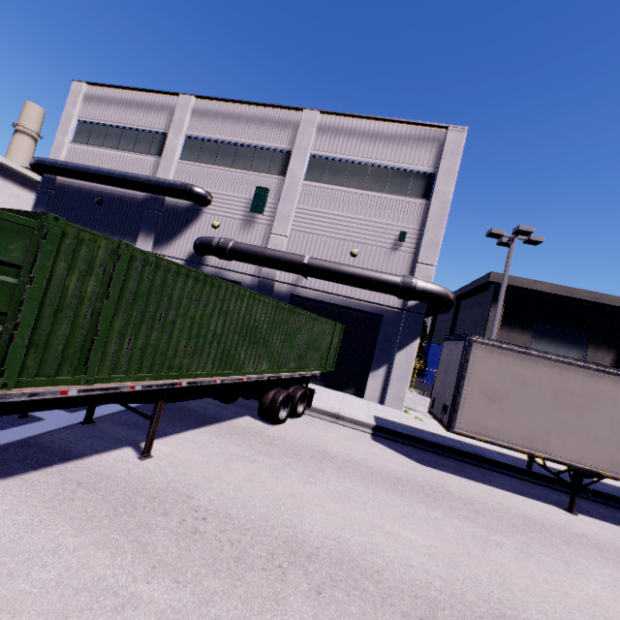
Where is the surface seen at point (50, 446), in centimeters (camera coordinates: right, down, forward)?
(-452, 237, 540)

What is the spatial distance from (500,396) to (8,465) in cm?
1062

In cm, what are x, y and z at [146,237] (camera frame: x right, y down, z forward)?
(-973, -430, 1848)

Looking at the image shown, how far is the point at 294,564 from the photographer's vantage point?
4.11 metres

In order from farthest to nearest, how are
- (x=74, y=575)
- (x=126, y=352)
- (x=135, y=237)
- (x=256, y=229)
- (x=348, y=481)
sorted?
(x=135, y=237)
(x=256, y=229)
(x=348, y=481)
(x=126, y=352)
(x=74, y=575)

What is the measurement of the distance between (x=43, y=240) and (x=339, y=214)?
14827 millimetres

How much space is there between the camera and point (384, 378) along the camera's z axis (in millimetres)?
15766

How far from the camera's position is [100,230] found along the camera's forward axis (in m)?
19.3

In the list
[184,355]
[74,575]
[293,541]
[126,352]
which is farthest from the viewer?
[184,355]

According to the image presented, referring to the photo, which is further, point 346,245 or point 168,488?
point 346,245

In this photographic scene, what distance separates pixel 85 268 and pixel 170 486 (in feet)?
12.0

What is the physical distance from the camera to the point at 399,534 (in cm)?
539

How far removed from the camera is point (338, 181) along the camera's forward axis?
17.3 meters

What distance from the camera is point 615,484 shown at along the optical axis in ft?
37.4

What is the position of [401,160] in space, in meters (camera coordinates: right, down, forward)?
(4.95, -8.09, 16.75)

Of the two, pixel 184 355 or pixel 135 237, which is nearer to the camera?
pixel 184 355

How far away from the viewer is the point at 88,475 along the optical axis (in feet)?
16.0

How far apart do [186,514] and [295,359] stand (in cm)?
631

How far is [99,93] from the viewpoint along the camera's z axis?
2038 cm

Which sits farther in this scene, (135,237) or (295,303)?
(135,237)

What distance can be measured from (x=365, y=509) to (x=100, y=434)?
5.45m

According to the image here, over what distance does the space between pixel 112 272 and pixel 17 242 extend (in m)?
1.05

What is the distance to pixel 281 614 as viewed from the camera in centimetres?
336
